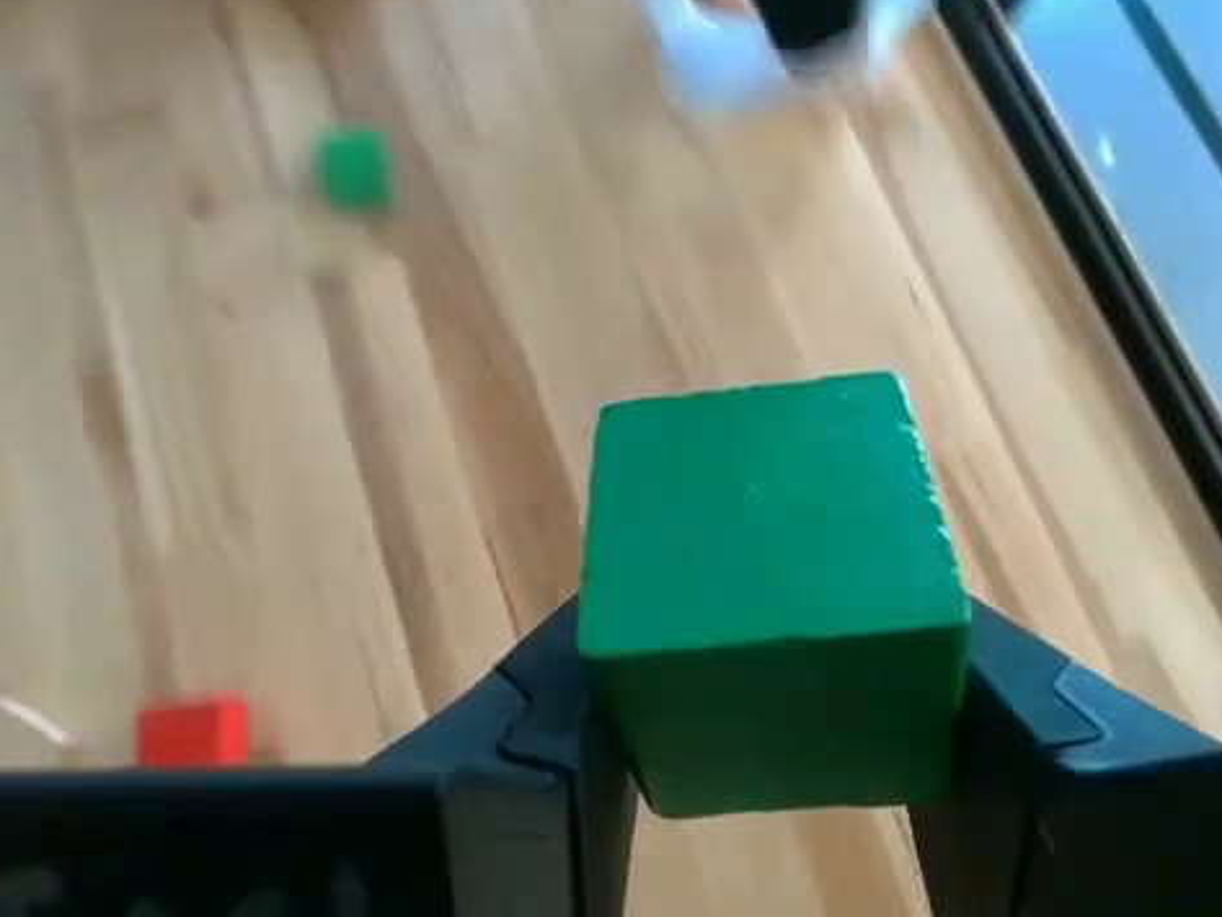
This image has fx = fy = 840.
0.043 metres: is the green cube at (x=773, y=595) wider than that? No
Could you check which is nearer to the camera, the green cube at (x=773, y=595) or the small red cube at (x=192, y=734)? green cube
